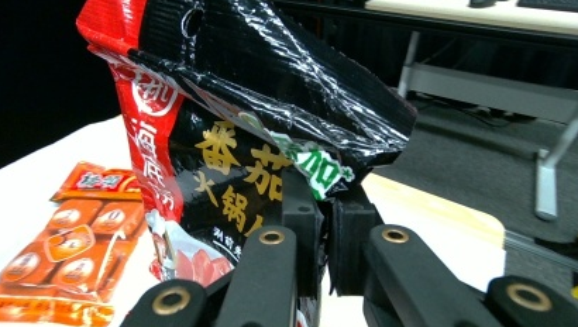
the spot at pixel (532, 183)/the spot at pixel (322, 93) farther from lens ... spot at pixel (532, 183)
more remote of the spot at pixel (415, 54) and the spot at pixel (384, 310) ... spot at pixel (415, 54)
the spot at pixel (487, 35) observed depth (centimetres) ... 93
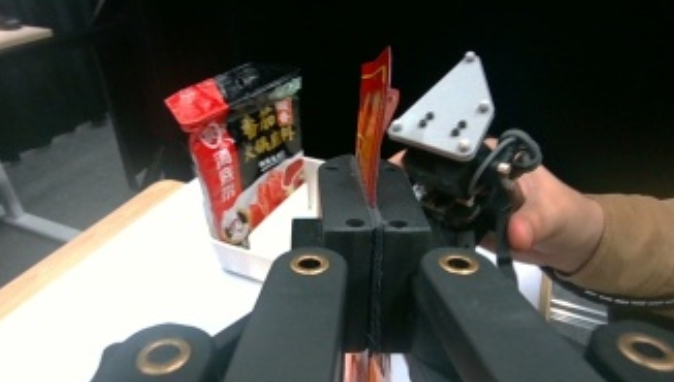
the spot at pixel (530, 11)/the spot at pixel (36, 248) farther from lens ... spot at pixel (36, 248)
more remote of the spot at pixel (224, 160) and the spot at pixel (383, 267) ... spot at pixel (224, 160)
the spot at pixel (222, 34) observed depth (centimetres) ... 135
